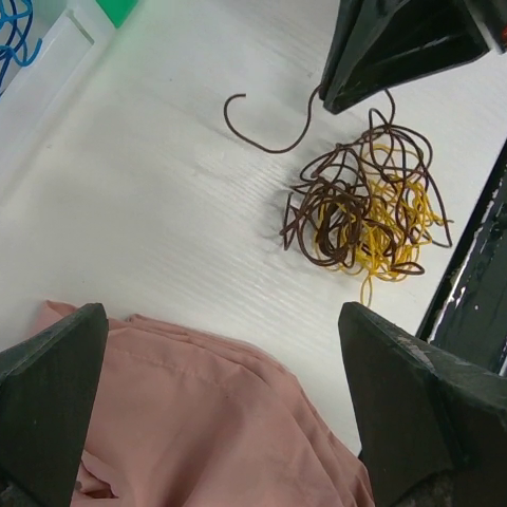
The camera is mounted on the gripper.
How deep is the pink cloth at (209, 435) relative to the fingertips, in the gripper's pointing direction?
9 mm more.

